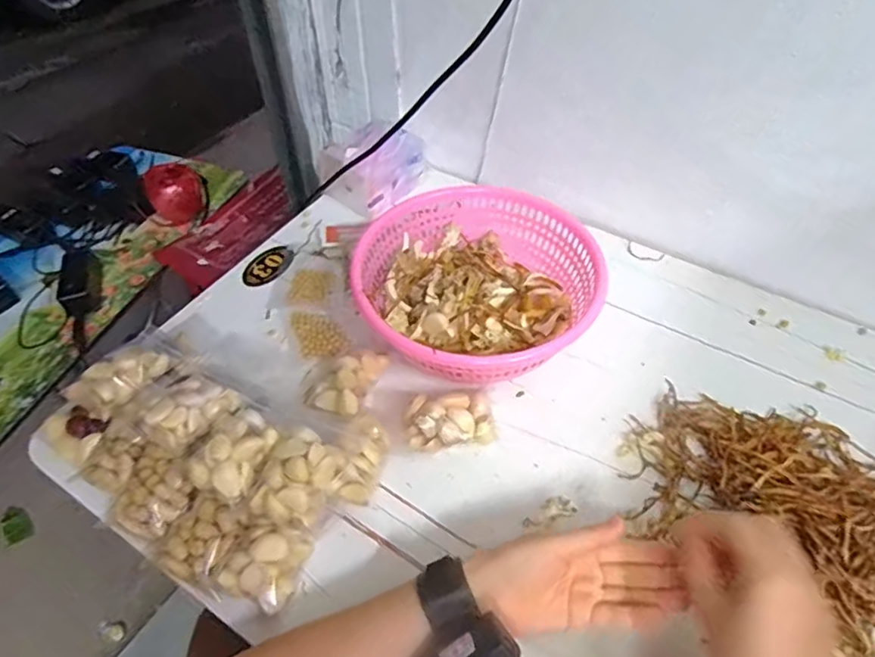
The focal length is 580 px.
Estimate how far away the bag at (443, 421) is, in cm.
54.9
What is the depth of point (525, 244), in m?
0.573
